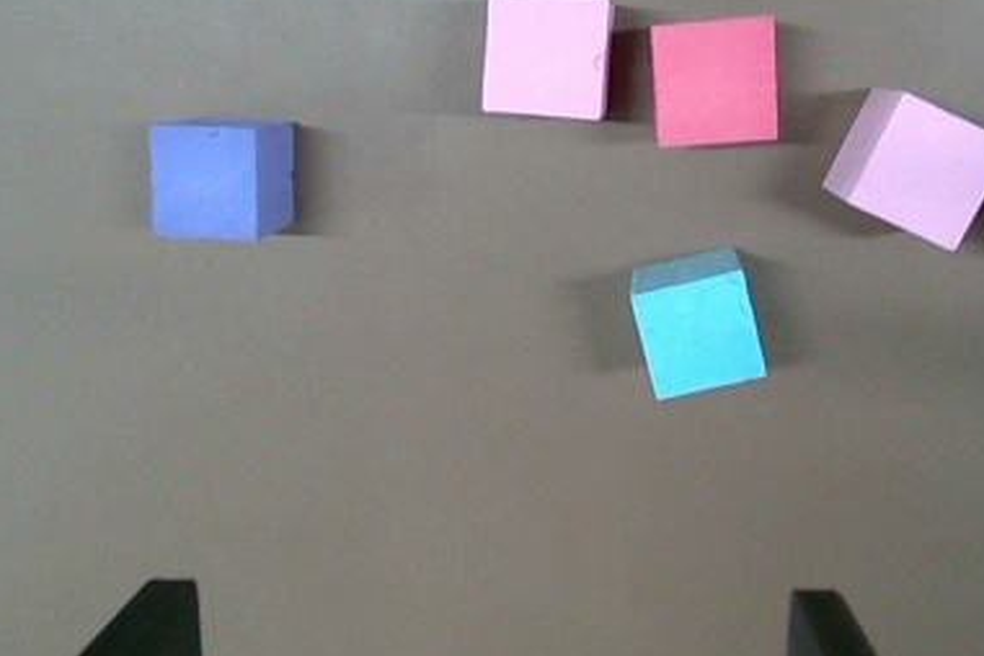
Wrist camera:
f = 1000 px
**Question:** To correct an aim that landed on the pale pink foam cube at (546, 40) when the pinkish-red block at (714, 65) was the target, which way in the image should it move, right or left?
**Answer:** right

**Question:** Leave the rightmost of the two items and take the other. Which one gets taken, the pinkish-red block at (714, 65) or the pale pink foam cube at (546, 40)?
**Answer:** the pale pink foam cube

